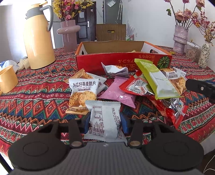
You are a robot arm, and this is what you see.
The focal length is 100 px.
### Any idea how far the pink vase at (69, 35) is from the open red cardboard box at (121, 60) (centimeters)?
Roughly 42.1cm

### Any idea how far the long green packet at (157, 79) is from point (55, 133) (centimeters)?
Roughly 17.4cm

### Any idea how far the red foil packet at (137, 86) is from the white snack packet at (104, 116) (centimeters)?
Roughly 9.6cm

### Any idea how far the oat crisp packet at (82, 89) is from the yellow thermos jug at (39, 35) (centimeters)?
Roughly 33.8cm

